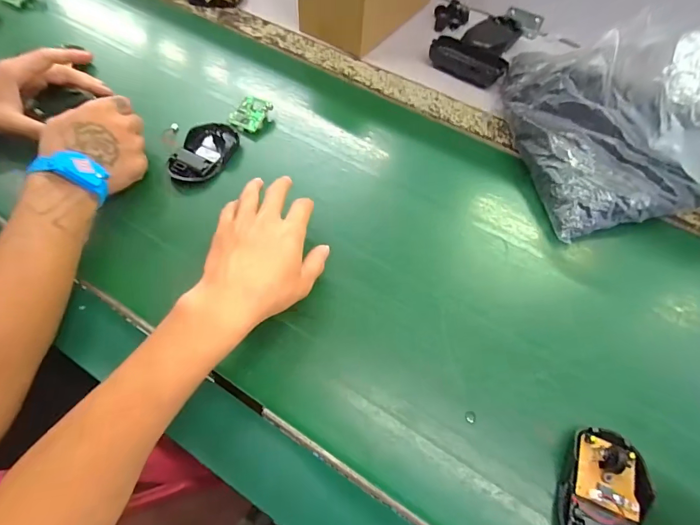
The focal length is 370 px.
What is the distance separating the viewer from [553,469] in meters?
0.29

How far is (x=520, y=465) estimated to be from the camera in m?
0.29

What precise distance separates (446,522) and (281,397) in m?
0.16

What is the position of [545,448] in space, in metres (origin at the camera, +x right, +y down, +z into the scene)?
(0.159, 0.151, 0.298)

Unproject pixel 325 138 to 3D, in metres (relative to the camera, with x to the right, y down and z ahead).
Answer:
(-0.031, -0.159, 0.470)

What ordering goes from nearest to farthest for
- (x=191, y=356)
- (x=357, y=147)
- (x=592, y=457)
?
(x=191, y=356) → (x=592, y=457) → (x=357, y=147)

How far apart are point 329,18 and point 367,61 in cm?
7.9

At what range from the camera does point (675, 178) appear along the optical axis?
0.39 metres

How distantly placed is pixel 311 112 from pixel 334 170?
0.11 meters

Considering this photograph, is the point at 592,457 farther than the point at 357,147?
No

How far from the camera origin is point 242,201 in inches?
12.75

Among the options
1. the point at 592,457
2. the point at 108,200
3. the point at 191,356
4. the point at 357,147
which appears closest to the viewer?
the point at 191,356

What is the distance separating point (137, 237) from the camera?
1.261ft

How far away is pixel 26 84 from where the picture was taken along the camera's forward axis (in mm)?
425

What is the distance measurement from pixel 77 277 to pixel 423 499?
36.5 cm

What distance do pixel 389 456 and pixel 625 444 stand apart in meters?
0.19

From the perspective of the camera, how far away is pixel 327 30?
539 mm

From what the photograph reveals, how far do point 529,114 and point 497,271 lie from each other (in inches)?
8.33

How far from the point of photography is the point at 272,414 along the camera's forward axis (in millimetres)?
309

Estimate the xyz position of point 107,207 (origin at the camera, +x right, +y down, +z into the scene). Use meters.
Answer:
(-0.256, -0.058, 0.387)

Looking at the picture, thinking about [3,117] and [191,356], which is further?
[3,117]

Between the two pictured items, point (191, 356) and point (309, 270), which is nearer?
point (191, 356)

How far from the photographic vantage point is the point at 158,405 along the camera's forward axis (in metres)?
0.23
